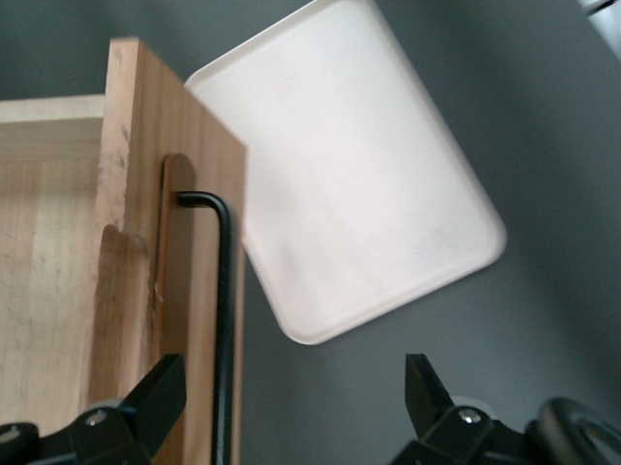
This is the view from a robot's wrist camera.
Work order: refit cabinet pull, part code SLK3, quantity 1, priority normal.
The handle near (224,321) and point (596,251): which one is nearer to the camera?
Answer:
handle near (224,321)
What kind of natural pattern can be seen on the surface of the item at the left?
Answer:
Woodgrain
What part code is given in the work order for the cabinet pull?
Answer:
SLK3
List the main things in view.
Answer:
Wooden drawer or cabinet, black handle, white tray, grey surface, black gripper fingers
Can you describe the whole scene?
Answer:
A light wooden piece of furniture, like a drawer or cabinet, is on the left with a black bar on its front. A pale, flat tray with rounded corners lies at an angle beside it on a dark grey surface. Black gripper parts show at the bottom of the photo.
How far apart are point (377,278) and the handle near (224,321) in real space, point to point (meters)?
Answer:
0.29
